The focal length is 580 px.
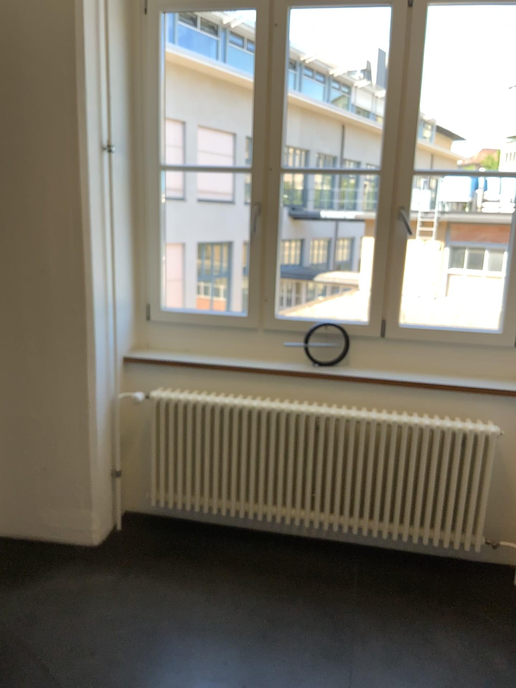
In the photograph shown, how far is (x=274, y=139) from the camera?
2.80m

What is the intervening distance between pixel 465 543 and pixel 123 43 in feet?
9.35

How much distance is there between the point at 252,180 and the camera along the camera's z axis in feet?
9.49

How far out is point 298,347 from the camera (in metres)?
3.00

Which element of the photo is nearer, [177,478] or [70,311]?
[70,311]

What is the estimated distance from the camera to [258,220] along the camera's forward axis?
2.90m

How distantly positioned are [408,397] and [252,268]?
1.00 m

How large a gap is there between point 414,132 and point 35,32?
1.69 metres

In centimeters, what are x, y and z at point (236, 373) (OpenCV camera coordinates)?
(-10, 19, 293)

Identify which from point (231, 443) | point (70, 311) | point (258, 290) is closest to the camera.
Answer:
point (70, 311)

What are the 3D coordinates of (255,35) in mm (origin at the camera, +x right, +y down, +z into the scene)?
(-8, -1433, 2760)

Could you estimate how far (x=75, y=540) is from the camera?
111 inches

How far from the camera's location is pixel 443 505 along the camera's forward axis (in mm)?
2664

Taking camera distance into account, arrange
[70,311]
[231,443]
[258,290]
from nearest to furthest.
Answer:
[70,311] → [231,443] → [258,290]

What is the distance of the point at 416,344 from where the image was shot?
2877mm

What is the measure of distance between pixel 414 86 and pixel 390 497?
1.89 meters

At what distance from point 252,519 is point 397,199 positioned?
1718 millimetres

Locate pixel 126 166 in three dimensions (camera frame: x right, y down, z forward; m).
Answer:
(-0.66, -0.85, 2.91)

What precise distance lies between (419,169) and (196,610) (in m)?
2.18

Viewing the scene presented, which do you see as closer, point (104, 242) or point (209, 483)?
point (104, 242)

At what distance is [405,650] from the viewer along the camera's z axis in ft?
7.25

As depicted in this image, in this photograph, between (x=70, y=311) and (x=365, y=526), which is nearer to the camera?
(x=70, y=311)

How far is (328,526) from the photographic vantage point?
9.40 feet
